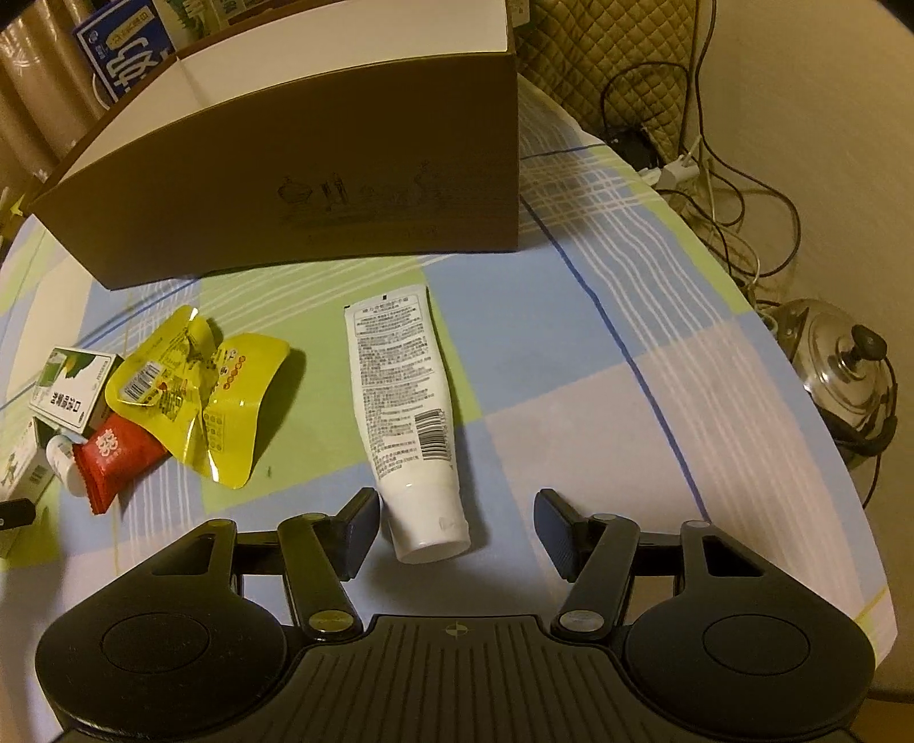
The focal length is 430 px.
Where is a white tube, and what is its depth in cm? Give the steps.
Position in the image: (408, 423)
Opposite edges: (361, 436), (453, 417)
Size in pixels = √((453 - 361)² + (436 - 417)²) = 94 px
Real size ≈ 4.0 cm
Distance = focal length · real size / size in pixels = 430 · 4.0 / 94 = 18.3 cm
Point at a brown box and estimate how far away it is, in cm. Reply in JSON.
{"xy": [297, 188], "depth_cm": 18.8}
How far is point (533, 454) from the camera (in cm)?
17.8
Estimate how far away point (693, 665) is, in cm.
4.3
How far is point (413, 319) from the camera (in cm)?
20.8
